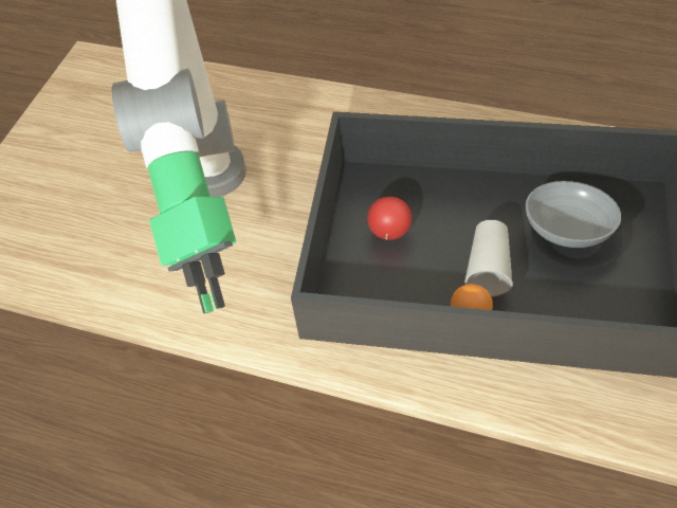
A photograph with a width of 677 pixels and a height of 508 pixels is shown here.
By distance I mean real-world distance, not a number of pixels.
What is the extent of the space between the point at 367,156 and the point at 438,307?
424 millimetres

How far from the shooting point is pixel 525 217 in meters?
1.437

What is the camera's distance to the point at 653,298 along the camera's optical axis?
4.335ft

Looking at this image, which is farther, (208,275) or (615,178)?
(615,178)

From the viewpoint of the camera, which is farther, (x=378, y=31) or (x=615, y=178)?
(x=378, y=31)

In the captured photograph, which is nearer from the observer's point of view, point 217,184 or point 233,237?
point 233,237

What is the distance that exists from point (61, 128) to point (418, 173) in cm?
73.5

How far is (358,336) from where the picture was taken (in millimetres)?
1289

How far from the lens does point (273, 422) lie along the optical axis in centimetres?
201.2

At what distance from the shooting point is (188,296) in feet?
4.563

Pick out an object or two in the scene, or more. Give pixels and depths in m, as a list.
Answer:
- cup (490, 258): 1.302 m
- bowl (572, 214): 1.416 m

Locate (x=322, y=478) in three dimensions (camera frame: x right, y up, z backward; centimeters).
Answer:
(-3.9, -52.7, -191.9)

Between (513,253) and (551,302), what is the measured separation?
0.365ft

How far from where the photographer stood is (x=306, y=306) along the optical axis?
1242 millimetres

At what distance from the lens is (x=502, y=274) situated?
1.290 meters

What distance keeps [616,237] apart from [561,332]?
0.275m

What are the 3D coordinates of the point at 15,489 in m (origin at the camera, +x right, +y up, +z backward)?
(-0.777, -0.566, -1.954)

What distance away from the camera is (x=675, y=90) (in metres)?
2.590
